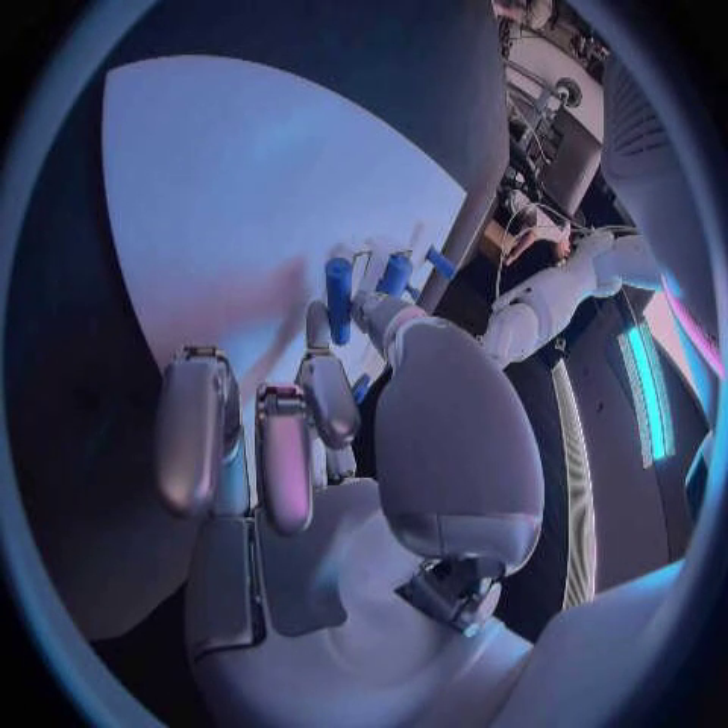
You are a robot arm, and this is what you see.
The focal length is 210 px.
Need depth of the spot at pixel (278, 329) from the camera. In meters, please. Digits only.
0.123
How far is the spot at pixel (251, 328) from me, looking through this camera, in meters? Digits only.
0.103
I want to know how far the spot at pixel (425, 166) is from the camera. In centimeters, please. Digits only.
13.7
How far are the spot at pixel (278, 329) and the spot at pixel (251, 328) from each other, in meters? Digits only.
0.021
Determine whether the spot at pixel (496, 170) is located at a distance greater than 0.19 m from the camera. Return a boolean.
true
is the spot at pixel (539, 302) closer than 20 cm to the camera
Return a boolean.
false
